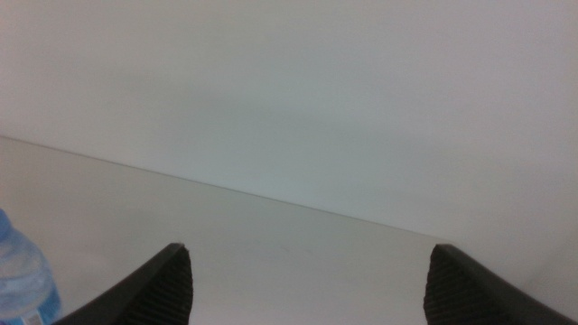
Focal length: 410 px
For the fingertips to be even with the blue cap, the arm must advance 18.8 centimeters.
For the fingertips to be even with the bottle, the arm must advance 20.3 centimeters.
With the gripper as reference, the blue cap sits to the left.
